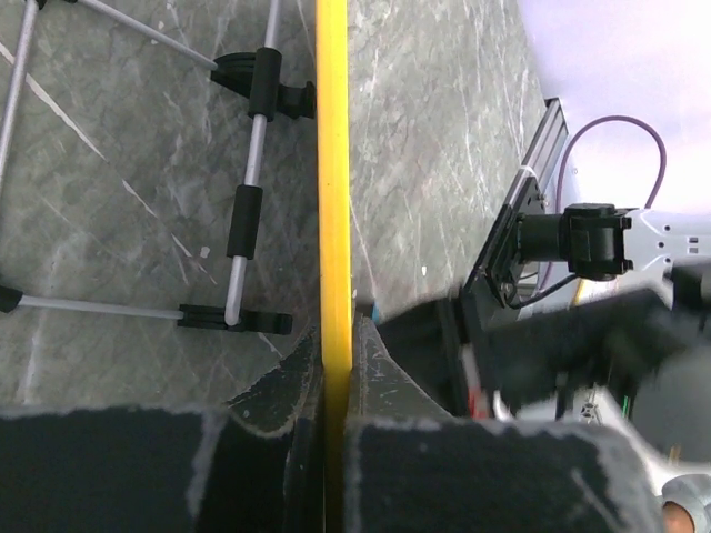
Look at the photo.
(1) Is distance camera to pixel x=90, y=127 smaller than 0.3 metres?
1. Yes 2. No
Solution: 1. Yes
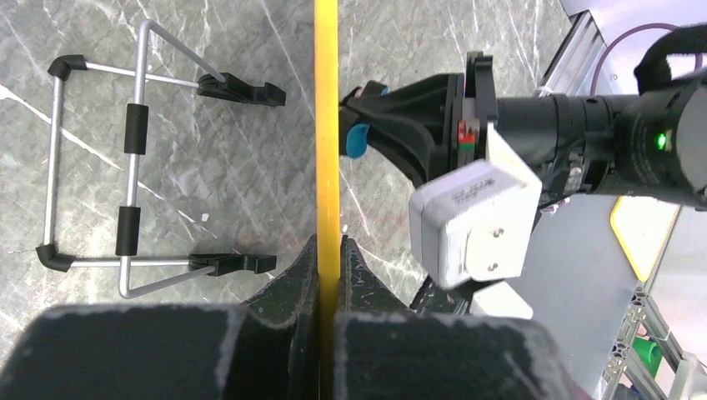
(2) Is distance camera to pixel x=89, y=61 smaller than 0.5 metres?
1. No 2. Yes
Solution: 2. Yes
